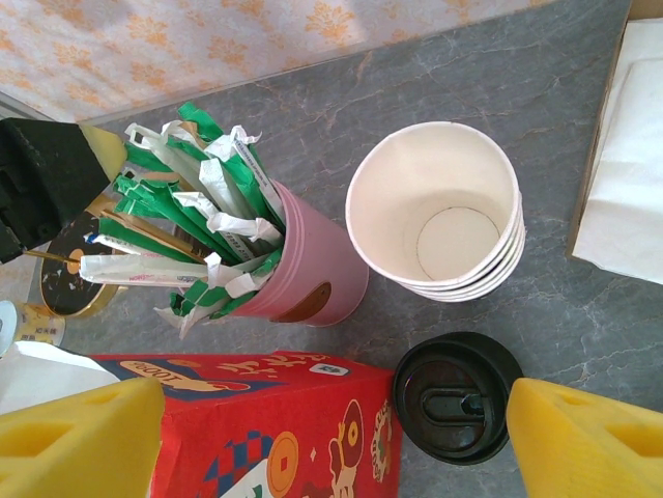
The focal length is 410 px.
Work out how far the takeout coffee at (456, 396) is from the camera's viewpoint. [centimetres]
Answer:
27.5 centimetres from the camera.
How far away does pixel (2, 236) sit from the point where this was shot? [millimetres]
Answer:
Pixel (2, 236) sits about 183 millimetres away.
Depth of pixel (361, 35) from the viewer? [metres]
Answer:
Roughly 0.469 metres.
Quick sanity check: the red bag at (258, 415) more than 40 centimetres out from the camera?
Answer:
no
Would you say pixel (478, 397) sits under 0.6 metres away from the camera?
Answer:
yes
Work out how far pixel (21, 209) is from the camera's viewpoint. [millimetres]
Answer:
207 millimetres or so.
